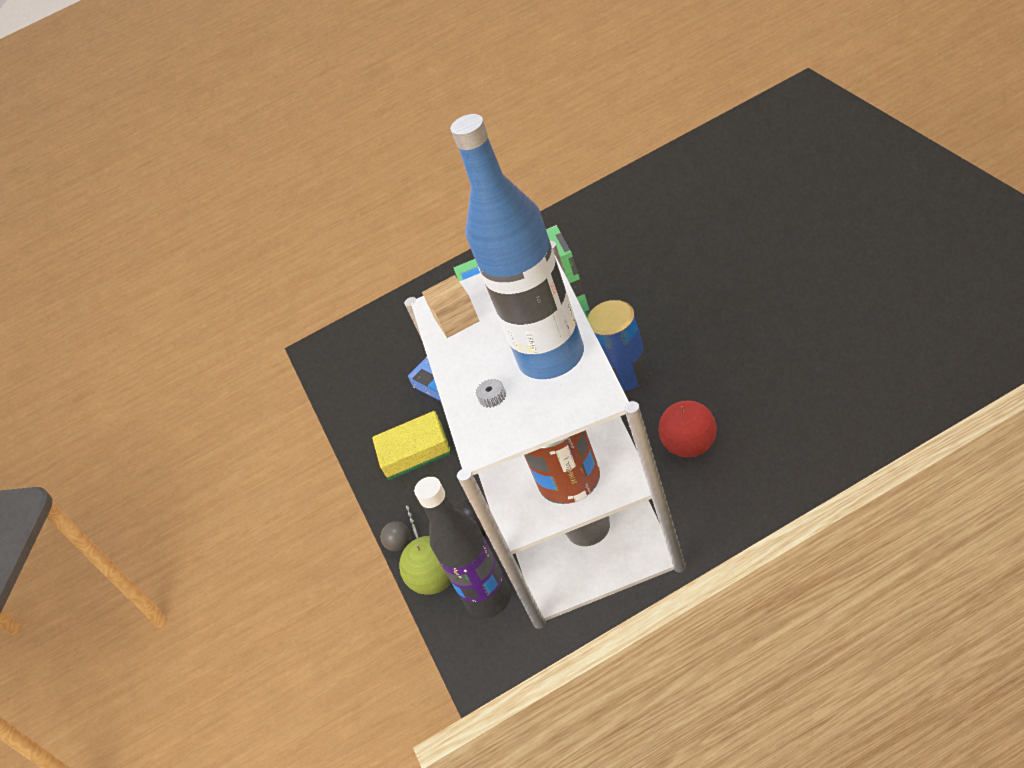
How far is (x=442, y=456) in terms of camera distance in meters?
1.507

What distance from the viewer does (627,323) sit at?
4.642 feet

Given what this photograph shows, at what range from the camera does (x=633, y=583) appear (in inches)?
50.29

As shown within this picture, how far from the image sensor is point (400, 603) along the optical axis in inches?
84.48

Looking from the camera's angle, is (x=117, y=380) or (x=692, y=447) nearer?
(x=692, y=447)

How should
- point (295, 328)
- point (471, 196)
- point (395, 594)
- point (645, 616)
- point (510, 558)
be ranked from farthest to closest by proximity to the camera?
point (295, 328), point (395, 594), point (510, 558), point (471, 196), point (645, 616)

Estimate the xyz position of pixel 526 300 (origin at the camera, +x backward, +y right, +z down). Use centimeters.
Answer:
(-105.0, 1.4, -8.3)

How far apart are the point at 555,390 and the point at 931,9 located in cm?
248.2

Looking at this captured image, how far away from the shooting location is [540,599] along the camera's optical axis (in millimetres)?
1296

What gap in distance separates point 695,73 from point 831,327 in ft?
6.165

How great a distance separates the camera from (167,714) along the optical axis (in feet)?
6.960

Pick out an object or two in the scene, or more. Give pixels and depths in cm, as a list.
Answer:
- bottle [516,261]: 101.5 cm
- gear [490,393]: 112.1 cm

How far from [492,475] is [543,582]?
16.0cm

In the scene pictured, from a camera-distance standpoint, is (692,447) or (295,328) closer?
(692,447)

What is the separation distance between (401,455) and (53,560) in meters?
1.420

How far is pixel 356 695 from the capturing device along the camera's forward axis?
2029 mm

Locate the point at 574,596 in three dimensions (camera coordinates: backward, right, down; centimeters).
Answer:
(-128.6, 7.6, 25.8)

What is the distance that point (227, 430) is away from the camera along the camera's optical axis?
8.697 feet
